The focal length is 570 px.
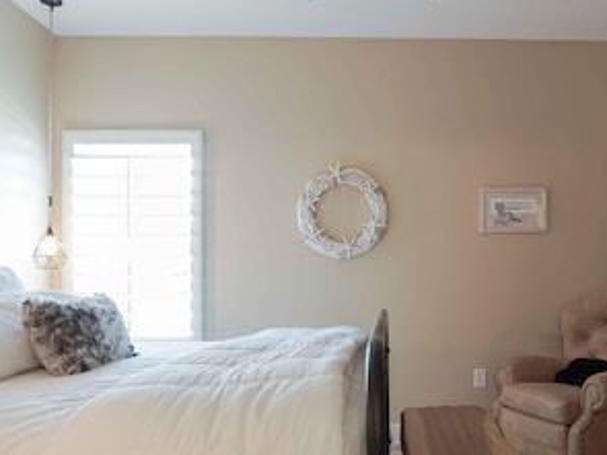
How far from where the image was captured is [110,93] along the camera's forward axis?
13.8ft

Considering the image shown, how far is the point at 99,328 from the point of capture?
2359 millimetres

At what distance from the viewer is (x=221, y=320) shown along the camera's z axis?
13.1 feet

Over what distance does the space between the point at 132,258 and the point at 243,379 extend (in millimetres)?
2728

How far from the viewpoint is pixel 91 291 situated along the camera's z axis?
4076mm

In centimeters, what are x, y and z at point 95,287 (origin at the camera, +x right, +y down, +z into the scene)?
(-136, 42, 407)

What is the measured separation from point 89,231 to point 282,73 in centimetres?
169

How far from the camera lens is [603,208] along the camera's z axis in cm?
371

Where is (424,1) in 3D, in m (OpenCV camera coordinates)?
(0.74, -1.33, 3.46)

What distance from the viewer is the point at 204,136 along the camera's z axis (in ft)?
13.4

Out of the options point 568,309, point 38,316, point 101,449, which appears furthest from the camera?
point 568,309

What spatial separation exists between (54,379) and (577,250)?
10.5 ft

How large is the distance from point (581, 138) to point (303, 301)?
7.31 feet

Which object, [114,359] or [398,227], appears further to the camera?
[398,227]

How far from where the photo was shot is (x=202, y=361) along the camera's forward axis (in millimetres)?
1864

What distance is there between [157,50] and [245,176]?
3.40 ft

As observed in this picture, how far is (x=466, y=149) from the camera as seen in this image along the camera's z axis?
12.6 feet

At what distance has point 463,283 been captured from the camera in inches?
149

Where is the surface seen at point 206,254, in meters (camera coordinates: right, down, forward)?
(-0.63, 0.20, 4.03)

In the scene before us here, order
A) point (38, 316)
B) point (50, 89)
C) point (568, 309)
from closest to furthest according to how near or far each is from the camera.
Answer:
point (38, 316), point (568, 309), point (50, 89)

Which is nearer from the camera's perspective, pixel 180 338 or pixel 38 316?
pixel 38 316

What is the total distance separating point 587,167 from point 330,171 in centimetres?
178

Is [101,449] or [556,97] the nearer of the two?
[101,449]
